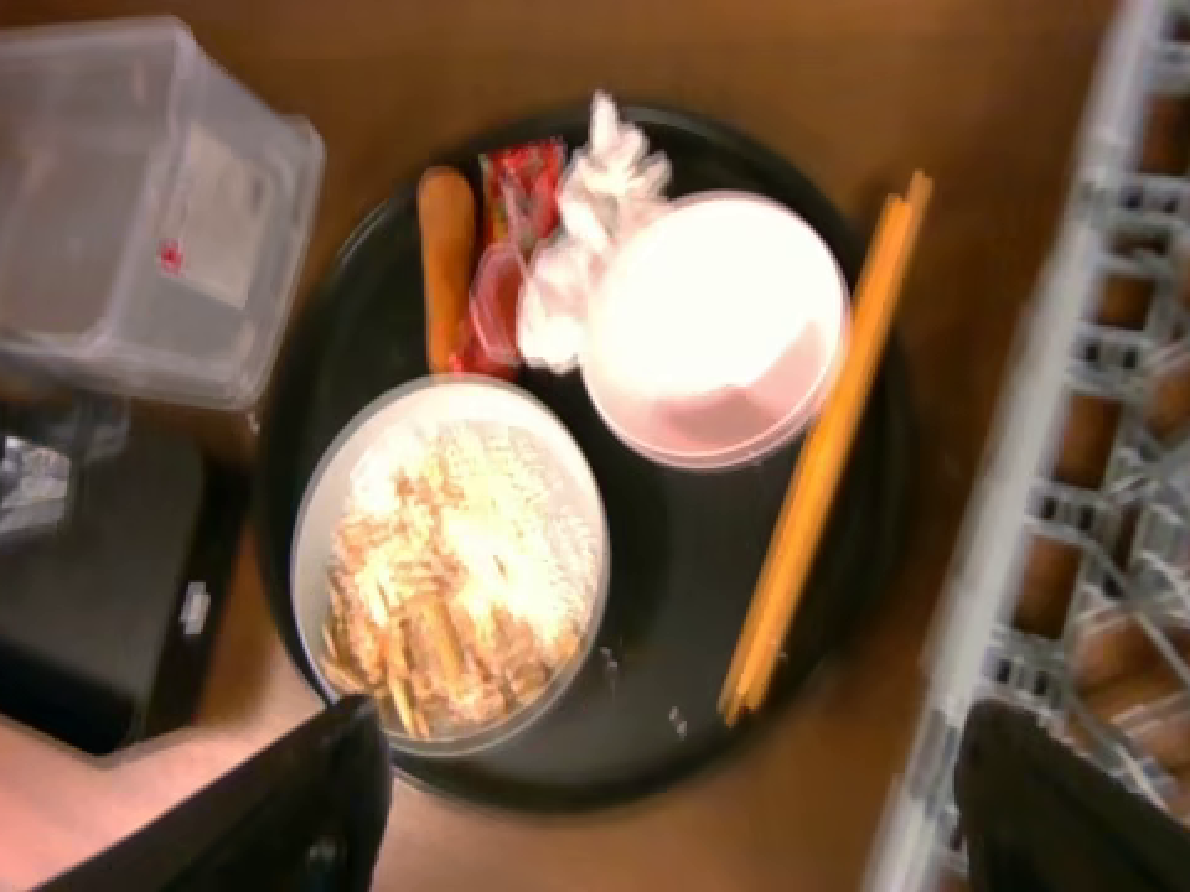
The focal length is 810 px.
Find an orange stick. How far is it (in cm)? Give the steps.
Pixel: (447, 258)
Opposite edges: (446, 167), (446, 370)
Size in the image = 370 - 167 = 203 px
Actual size ≈ 11.3 cm
Distance from the camera = focal length × actual size / size in the image = 810 × 11.3 / 203 = 45.1 cm
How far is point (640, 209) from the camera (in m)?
0.400
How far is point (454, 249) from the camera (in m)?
0.436
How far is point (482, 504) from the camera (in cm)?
41.3
